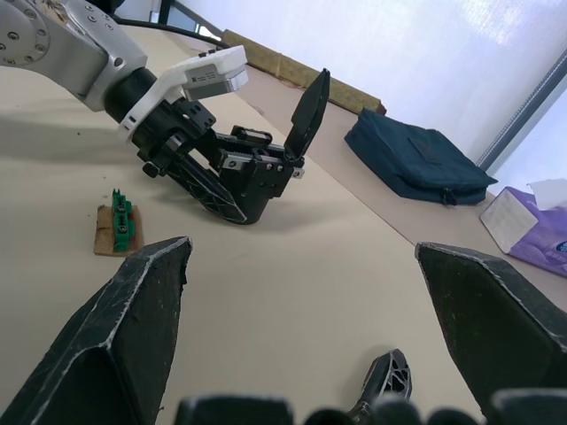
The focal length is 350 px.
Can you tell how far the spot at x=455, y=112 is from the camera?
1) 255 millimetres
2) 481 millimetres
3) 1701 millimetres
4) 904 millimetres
4) 904 millimetres

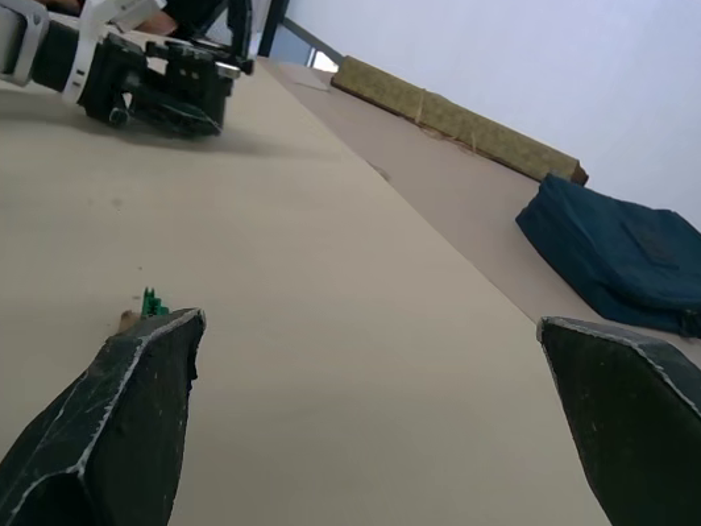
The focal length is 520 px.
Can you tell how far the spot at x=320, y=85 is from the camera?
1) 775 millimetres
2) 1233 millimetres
1) 775 millimetres

